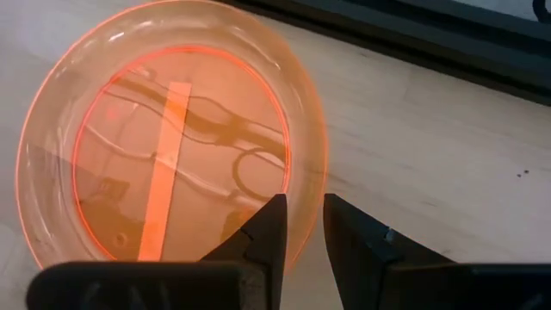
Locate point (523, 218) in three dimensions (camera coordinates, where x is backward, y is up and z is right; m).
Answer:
(-0.116, -0.026, 0.105)

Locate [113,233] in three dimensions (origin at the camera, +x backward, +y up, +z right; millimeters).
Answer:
(-144, -40, -85)

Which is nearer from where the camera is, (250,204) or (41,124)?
(250,204)

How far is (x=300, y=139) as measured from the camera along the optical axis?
0.132m

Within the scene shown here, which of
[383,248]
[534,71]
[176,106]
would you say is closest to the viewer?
[383,248]

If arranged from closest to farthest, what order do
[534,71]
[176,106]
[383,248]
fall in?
[383,248] → [534,71] → [176,106]

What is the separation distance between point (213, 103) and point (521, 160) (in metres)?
0.143

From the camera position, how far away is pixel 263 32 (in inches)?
5.55

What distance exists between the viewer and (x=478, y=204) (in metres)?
0.120

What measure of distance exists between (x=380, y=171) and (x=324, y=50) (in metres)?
0.065

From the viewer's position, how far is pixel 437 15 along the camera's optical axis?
0.114 m

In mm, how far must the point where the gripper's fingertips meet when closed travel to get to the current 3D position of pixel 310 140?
35

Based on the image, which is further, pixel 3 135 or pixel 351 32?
pixel 3 135

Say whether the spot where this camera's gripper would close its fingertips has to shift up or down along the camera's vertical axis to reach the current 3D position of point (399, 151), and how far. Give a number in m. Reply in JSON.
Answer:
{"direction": "up", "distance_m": 0.021}

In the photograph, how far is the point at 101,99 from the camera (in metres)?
0.155

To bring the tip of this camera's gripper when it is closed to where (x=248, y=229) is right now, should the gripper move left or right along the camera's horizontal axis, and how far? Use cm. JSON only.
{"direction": "left", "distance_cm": 1.8}

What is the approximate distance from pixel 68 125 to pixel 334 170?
0.150 m

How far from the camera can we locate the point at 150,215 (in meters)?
0.141

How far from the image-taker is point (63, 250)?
0.477 ft

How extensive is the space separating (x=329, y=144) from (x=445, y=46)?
6.3 cm

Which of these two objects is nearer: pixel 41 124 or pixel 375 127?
pixel 375 127

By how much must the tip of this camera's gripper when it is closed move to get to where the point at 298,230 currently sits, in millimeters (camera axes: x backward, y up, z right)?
(-19, -15, -1)

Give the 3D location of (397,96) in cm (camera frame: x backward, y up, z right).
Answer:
(-13.0, 2.8, 5.7)

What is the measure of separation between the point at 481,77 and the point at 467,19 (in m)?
0.027

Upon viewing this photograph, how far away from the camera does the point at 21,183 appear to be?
157 millimetres

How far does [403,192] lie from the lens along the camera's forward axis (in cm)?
12.5

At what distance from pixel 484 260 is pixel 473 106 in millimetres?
67
